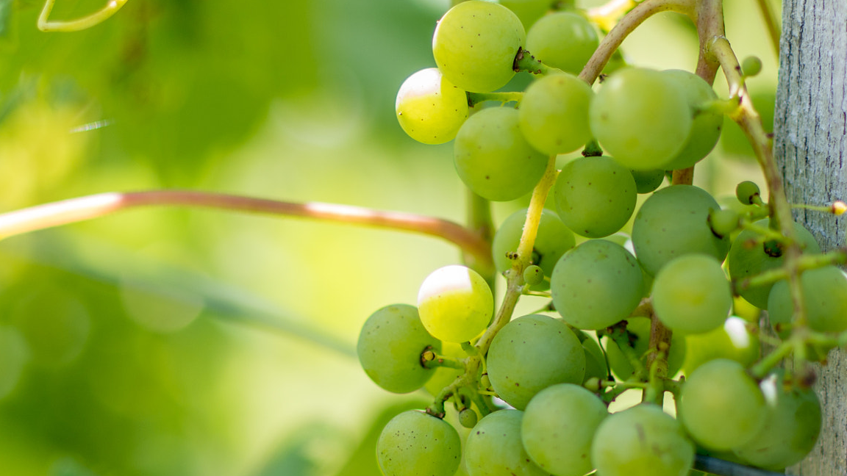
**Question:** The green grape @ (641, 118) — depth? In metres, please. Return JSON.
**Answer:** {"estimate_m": 0.196}

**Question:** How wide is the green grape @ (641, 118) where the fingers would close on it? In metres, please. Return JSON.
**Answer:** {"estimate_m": 0.013}

